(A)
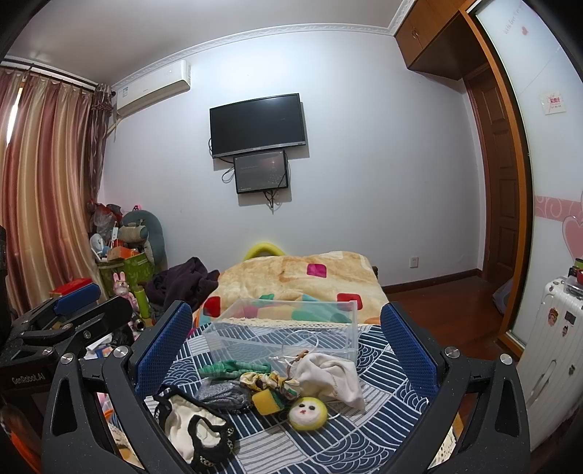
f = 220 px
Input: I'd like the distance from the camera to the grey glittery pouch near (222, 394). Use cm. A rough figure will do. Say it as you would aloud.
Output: twenty-five centimetres
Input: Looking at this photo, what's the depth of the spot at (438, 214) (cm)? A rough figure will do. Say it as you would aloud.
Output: one hundred sixty-two centimetres
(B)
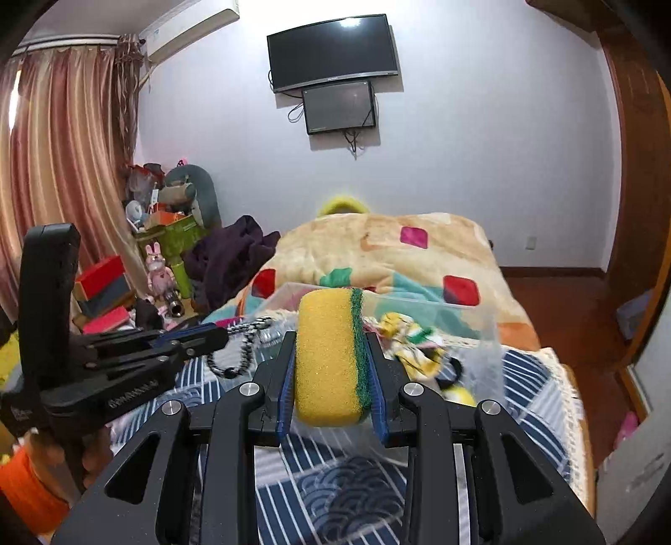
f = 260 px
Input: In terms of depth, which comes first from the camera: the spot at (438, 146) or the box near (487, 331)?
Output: the box near (487, 331)
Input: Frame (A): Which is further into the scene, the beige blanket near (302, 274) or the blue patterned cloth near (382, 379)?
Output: the beige blanket
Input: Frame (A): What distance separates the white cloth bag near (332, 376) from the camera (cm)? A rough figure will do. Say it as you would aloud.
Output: twenty-four centimetres
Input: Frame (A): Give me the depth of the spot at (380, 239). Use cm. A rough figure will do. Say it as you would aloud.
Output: one hundred seventy centimetres
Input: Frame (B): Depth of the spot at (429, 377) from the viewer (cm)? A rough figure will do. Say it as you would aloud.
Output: fourteen centimetres
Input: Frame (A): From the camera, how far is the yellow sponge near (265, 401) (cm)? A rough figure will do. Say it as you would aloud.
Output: twenty-one centimetres
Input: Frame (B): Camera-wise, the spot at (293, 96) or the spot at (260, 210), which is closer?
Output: the spot at (293, 96)
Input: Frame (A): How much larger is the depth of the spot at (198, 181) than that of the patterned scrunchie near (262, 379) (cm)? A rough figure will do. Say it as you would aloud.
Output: one hundred forty-six centimetres
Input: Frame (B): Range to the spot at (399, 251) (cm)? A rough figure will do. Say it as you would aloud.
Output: sixty-five centimetres
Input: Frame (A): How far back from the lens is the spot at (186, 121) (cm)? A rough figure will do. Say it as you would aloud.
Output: one hundred fifty-nine centimetres
